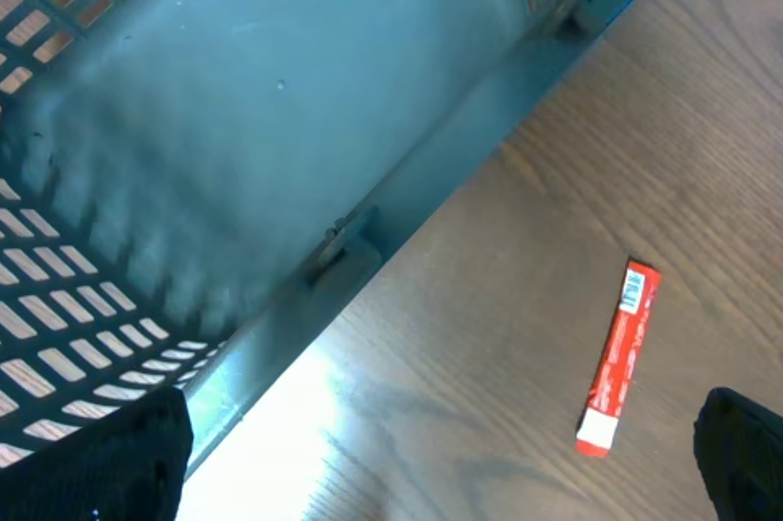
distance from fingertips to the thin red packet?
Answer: about 37.0 centimeters
